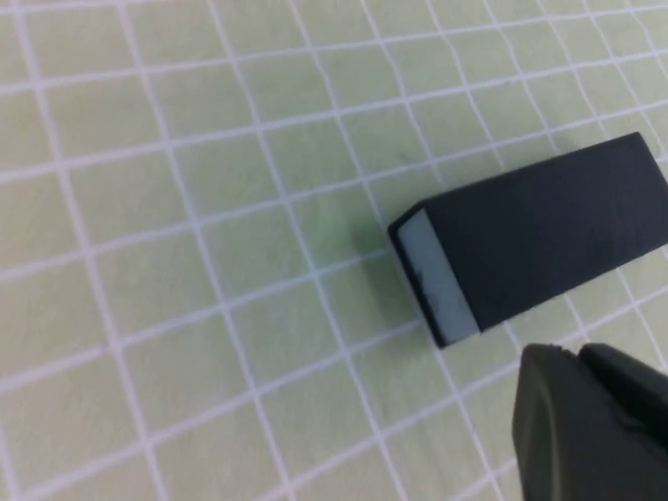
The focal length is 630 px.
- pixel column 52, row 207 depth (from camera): 0.28 m.
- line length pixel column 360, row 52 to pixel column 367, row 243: 0.12 m.
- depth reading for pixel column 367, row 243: 0.33 m.
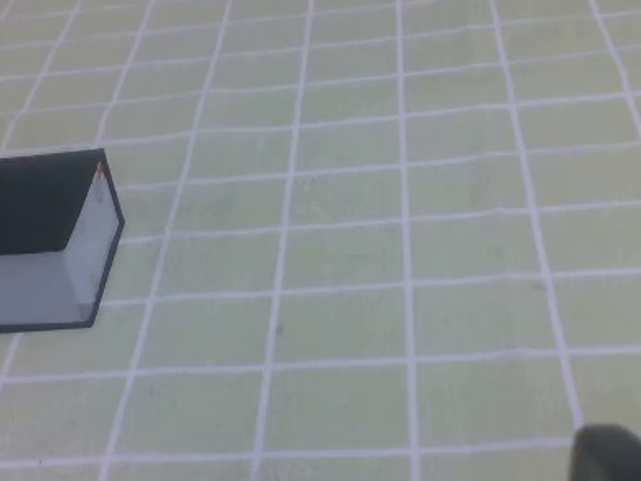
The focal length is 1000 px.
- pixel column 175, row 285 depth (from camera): 0.38 m.
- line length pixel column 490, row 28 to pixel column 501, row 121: 0.09 m.
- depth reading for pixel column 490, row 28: 0.52 m.
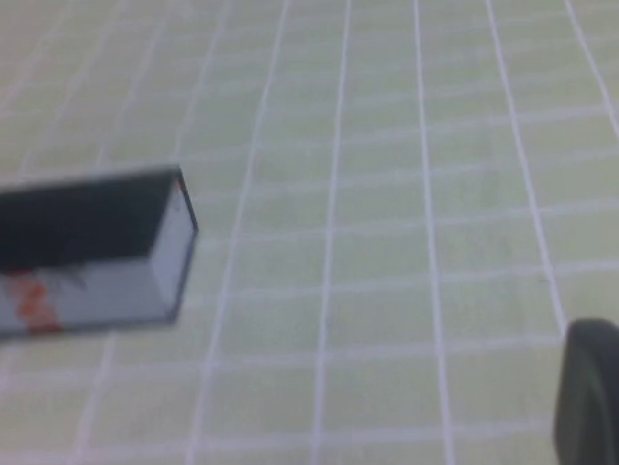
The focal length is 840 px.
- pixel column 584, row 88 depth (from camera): 0.46 m.
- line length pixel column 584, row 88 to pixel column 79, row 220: 0.27 m.
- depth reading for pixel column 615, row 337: 0.11 m.
